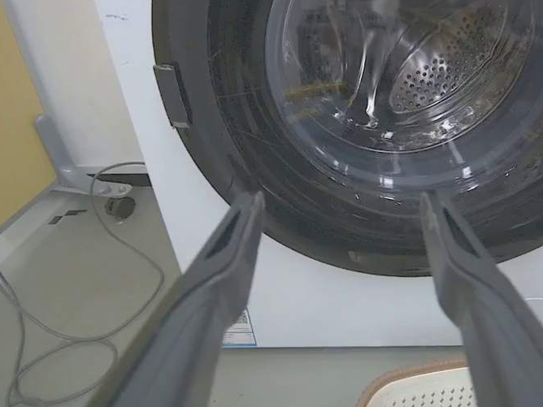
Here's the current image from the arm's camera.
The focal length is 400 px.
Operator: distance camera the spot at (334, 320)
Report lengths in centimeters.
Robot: 60.2 cm.
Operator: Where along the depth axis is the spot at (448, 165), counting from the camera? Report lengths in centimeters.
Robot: 44.3 cm.
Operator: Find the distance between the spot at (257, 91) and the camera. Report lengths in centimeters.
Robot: 40.7 cm.
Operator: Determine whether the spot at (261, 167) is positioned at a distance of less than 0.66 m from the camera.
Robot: Yep.
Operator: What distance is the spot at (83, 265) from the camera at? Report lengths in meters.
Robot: 0.971 m.
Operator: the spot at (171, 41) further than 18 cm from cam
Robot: Yep.
